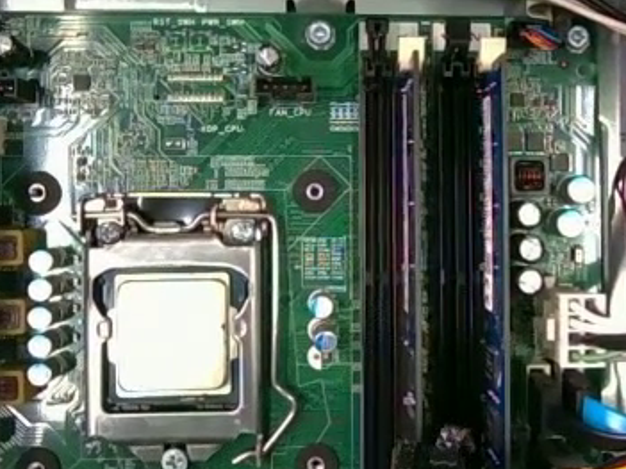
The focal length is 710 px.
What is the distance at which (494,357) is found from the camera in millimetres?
174

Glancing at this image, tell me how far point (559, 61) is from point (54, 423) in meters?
0.171

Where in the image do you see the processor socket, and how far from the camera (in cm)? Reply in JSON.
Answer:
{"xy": [173, 336], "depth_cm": 19.3}

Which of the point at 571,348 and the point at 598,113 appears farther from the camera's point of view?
the point at 598,113

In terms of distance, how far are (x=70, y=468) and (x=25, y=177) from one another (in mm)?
80

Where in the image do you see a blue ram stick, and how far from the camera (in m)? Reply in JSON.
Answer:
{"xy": [489, 255], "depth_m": 0.177}

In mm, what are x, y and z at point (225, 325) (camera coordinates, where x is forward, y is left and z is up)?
(193, 23, -24)

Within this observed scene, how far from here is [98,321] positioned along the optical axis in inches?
7.63

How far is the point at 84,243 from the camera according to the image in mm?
196

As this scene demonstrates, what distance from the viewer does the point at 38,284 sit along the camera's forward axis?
193 mm

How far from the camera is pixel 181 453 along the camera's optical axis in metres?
0.196

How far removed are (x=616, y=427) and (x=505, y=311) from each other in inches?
1.58

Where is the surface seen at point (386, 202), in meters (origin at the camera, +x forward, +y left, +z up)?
(0.192, -0.020, 0.009)

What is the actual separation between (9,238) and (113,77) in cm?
5.1

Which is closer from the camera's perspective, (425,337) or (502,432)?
(502,432)

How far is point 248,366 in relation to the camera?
194 millimetres

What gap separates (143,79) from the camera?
0.647 feet

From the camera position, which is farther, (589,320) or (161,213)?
(161,213)

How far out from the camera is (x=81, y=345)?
0.199 metres
